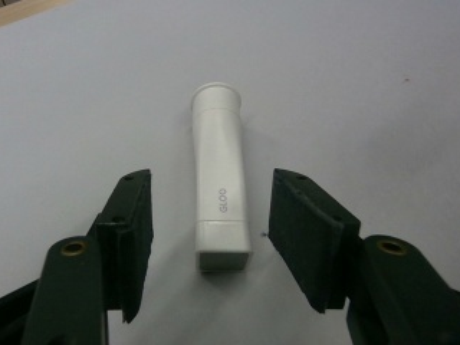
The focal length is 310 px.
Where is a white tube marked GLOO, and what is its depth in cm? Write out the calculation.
Pixel: (220, 178)
Edges: (196, 177), (244, 176)
Size in the image = √((244 − 196)² + (177 − 176)²) = 48 px
Real size ≈ 2.0 cm
Distance from the camera = focal length × real size ÷ size in the image = 310 × 2.0 ÷ 48 = 12.9 cm
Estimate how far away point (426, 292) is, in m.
0.054
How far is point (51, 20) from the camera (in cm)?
27.3
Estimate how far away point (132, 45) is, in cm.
24.1
